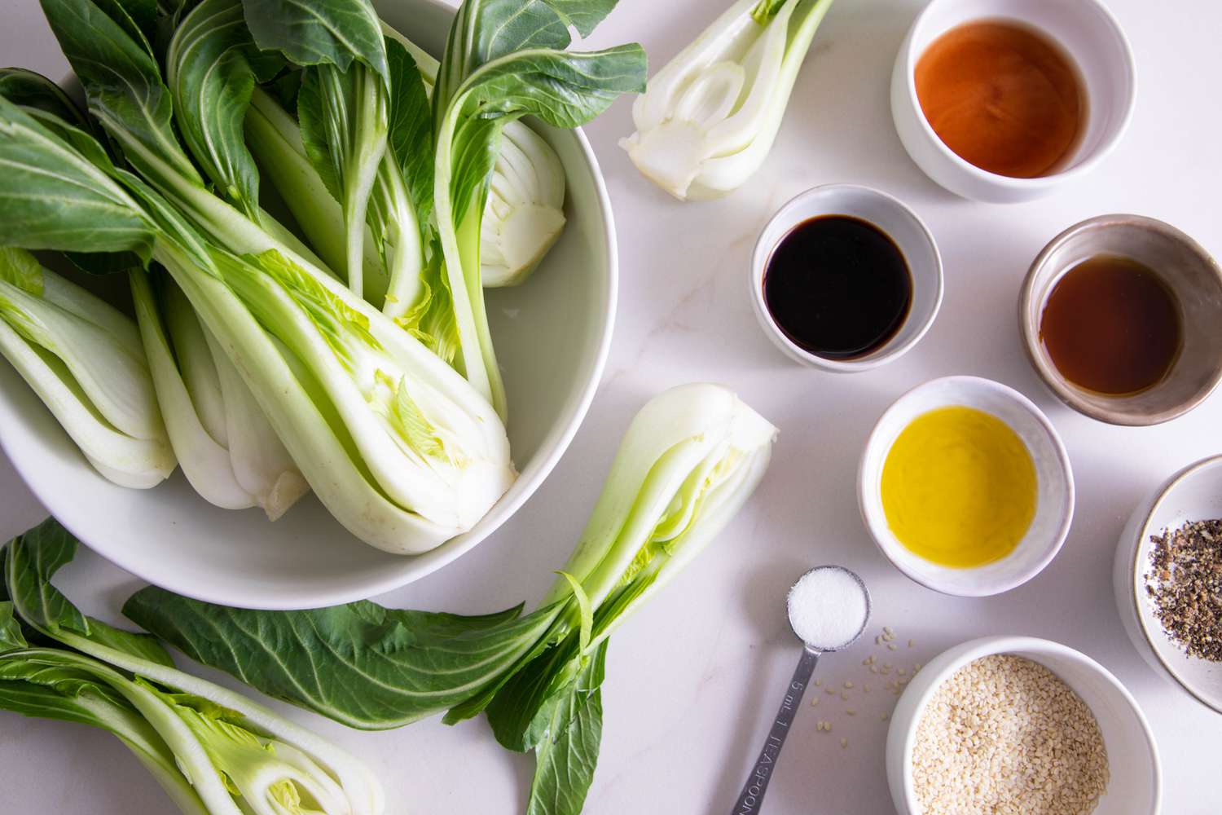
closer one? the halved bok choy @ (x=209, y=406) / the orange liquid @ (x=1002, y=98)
The halved bok choy
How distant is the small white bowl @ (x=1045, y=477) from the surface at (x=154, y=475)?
Approx. 11.7 in
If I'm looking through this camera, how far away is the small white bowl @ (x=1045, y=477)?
Approx. 17.4 in
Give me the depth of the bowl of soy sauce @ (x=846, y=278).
Approx. 17.8 in
